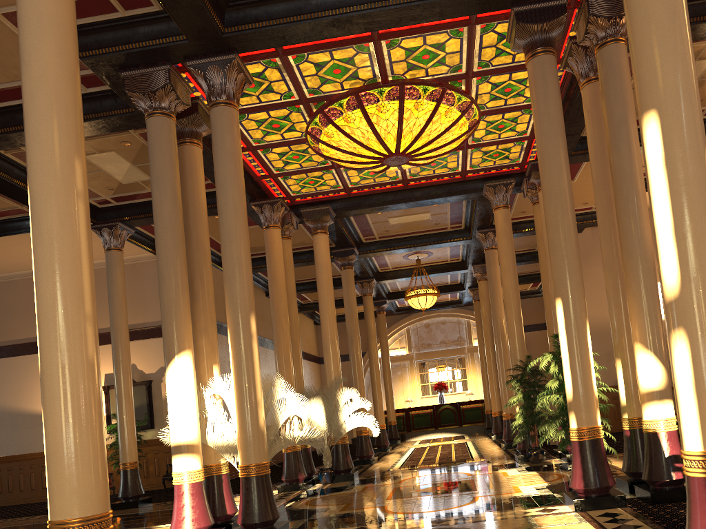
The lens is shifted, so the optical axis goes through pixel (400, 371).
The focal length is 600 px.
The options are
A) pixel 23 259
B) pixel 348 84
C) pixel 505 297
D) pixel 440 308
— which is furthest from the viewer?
pixel 440 308

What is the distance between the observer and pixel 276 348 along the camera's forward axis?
12.1 metres

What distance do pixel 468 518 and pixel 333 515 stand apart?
2192mm

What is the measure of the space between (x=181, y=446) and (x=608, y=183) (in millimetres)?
6252

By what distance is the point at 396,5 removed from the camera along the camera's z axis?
6.79 m

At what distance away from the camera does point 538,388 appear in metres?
11.6

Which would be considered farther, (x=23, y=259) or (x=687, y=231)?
(x=23, y=259)

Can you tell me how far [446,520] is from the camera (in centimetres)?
705

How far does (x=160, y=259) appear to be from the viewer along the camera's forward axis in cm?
734

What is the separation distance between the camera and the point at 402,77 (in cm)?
876

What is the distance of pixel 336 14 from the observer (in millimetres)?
6845

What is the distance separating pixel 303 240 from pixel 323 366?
13615 millimetres

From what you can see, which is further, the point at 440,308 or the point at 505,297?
the point at 440,308

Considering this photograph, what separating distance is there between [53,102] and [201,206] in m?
4.46

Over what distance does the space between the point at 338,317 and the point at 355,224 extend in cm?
1359

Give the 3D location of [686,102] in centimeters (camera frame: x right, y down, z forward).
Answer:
(165, -157, 351)

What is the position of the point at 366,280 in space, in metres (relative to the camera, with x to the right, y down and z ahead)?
(-1.19, -3.07, 20.31)

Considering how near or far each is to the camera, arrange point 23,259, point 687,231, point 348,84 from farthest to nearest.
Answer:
point 23,259
point 348,84
point 687,231

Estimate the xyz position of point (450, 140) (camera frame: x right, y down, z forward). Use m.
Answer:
(0.80, -3.91, 10.13)

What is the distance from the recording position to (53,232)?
381cm

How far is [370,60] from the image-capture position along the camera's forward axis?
826 cm

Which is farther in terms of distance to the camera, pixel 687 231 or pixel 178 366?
pixel 178 366

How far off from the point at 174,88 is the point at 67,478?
18.5ft
